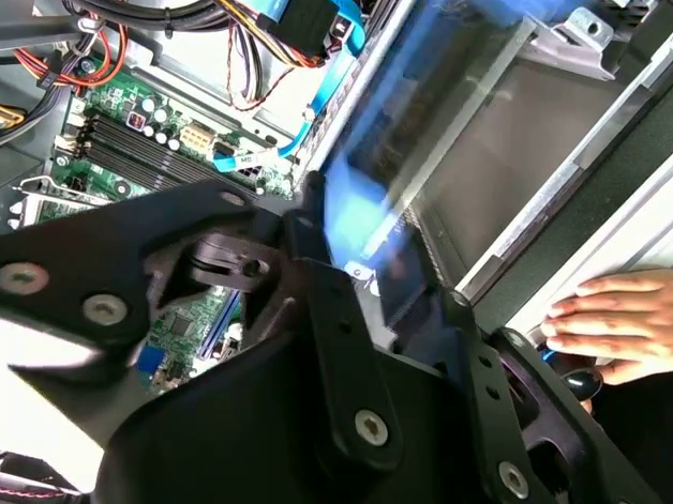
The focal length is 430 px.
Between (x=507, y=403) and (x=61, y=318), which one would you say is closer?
(x=61, y=318)

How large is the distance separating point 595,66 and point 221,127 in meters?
0.225

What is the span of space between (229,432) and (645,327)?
0.407m

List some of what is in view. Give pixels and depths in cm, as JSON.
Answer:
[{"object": "disk", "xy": [420, 135], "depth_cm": 15.7}]

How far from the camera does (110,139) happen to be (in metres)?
0.287

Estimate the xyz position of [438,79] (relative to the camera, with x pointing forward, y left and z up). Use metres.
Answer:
(0.152, -0.037, 0.062)

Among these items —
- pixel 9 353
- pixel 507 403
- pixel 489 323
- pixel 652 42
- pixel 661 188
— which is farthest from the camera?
pixel 661 188

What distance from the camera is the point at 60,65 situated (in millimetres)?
234

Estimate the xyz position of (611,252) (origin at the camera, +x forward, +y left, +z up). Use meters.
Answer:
(0.371, -0.242, 0.000)

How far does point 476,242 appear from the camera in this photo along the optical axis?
22.6cm

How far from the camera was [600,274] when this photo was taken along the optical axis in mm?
382

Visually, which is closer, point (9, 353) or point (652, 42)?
point (9, 353)

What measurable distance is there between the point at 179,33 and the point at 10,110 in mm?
111

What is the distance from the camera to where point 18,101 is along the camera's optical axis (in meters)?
0.287

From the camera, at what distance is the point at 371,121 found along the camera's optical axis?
0.160 metres

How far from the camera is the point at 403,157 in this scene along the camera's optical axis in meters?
0.160

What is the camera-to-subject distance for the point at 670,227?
36.0 centimetres

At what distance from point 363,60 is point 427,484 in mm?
164
